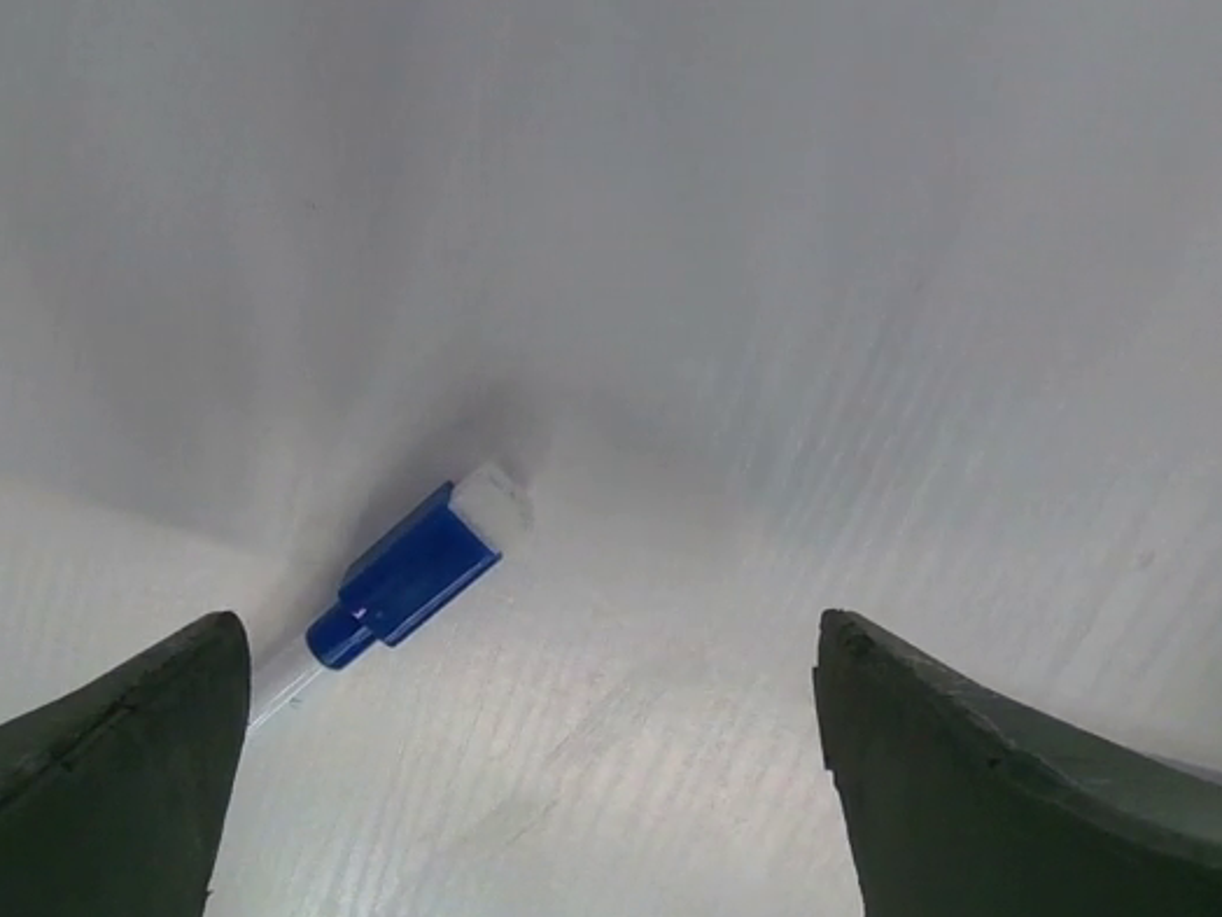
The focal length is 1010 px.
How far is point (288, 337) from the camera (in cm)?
15.2
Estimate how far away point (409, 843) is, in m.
0.185
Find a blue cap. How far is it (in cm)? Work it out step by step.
Pixel: (423, 563)
Edge pixels: (369, 552), (426, 619)
Apparent span = √((426 - 369)² + (619 - 552)²) = 88 px
Actual span ≈ 1.4 cm
Depth = focal length × actual span / apparent span = 1010 × 1.4 / 88 = 16.1 cm
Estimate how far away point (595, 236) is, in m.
0.147
